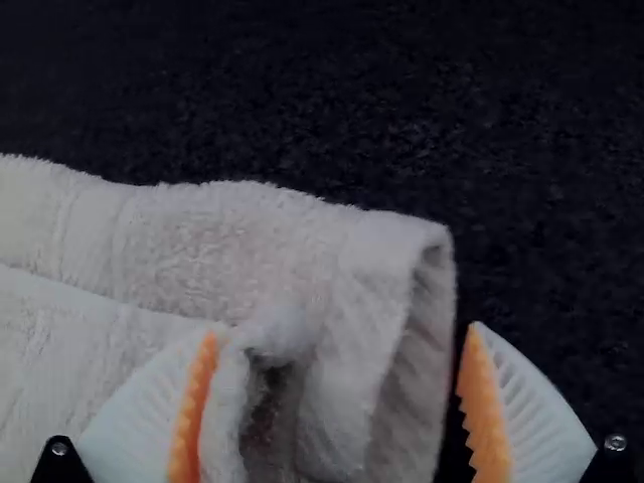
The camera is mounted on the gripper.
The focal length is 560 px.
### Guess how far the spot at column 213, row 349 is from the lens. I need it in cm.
It's roughly 10.9 cm from the lens.

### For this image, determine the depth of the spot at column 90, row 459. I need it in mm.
Maybe 82 mm.

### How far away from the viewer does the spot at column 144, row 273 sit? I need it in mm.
Somewhere near 124 mm.

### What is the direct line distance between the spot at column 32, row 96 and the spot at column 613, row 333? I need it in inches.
Estimated: 8.2 in.

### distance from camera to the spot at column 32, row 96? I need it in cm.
I'd say 17.8 cm.

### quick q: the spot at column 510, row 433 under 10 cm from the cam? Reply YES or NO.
YES.

